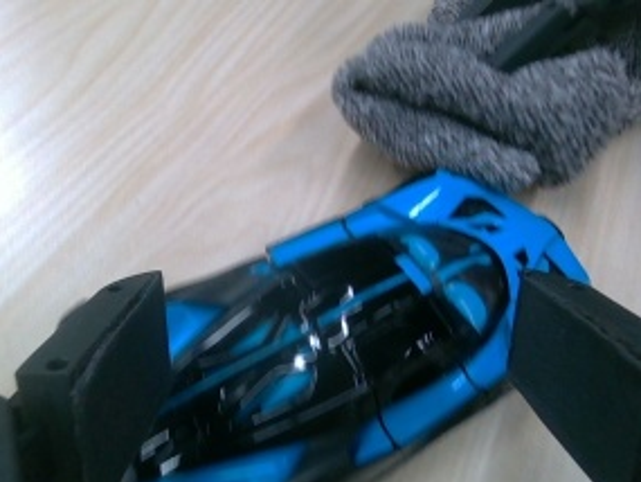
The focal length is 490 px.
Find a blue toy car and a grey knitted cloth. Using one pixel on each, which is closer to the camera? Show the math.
Blue toy car: pixel (340, 341), depth ≈ 11.3 cm
Grey knitted cloth: pixel (511, 129), depth ≈ 16.2 cm
Compare the depths: 11.3 < 16.2
Answer: blue toy car
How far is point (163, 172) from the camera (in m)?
0.189
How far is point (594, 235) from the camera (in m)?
0.174
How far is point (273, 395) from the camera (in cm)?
10.9
